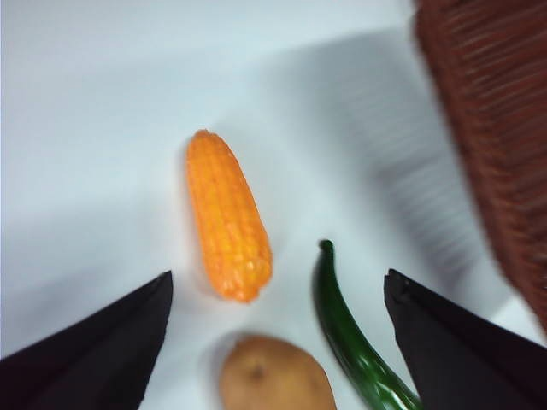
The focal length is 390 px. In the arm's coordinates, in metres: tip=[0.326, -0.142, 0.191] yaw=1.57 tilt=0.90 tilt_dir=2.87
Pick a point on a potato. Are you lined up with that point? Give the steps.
Potato: at (267, 373)
Going straight down, the gripper lands at: (203, 352)
Error right in the image ≈ 0.027 m
Error up in the image ≈ -0.019 m
Image right, in the arm's axes = (cos(yaw), sin(yaw)) = (cos(1.57), sin(1.57)) = (0.001, 1.000)
Image up, in the arm's axes = (-sin(yaw), cos(yaw)) = (-1.000, 0.001)
Move = error right × image right + error up × image up = 0.027 × (0.001, 1.000) + (-0.019) × (-1.000, 0.001) = (0.019, 0.027) m
New position = tip + move = (0.326, -0.142) + (0.019, 0.027) = (0.345, -0.115) m
Length of the move = √(0.019² + 0.027²) = 0.033 m
Lined up (within 0.02 m)? 0.033 ≥ 0.02, so no
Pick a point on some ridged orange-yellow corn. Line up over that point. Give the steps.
Ridged orange-yellow corn: at (236, 252)
Going straight down, the gripper lands at: (203, 352)
Error right in the image ≈ 0.008 m
Error up in the image ≈ 0.056 m
Image right, in the arm's axes = (cos(yaw), sin(yaw)) = (cos(1.57), sin(1.57)) = (0.001, 1.000)
Image up, in the arm's axes = (-sin(yaw), cos(yaw)) = (-1.000, 0.001)
Move = error right × image right + error up × image up = 0.008 × (0.001, 1.000) + 0.056 × (-1.000, 0.001) = (-0.056, 0.008) m
New position = tip + move = (0.326, -0.142) + (-0.056, 0.008) = (0.270, -0.134) m
Length of the move = √((-0.056)² + 0.008²) = 0.057 m
Lined up before the move (within 0.02 m)? 0.057 ≥ 0.02, so no
